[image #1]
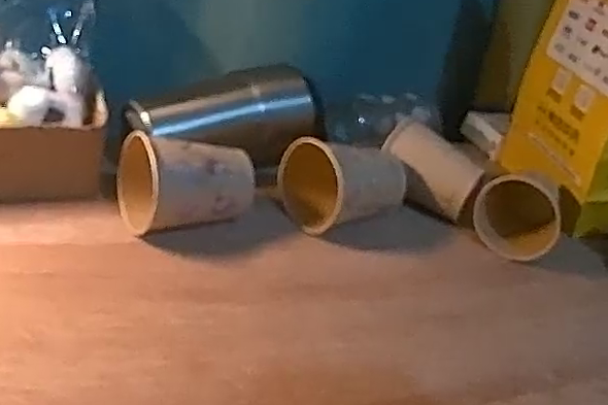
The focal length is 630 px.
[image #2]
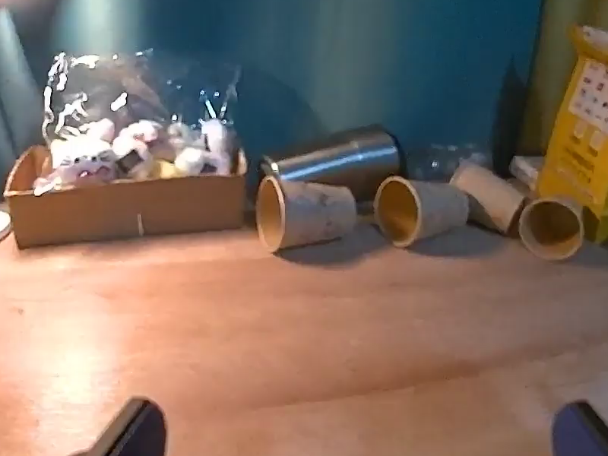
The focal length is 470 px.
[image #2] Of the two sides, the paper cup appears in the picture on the right.
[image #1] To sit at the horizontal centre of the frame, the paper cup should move right.
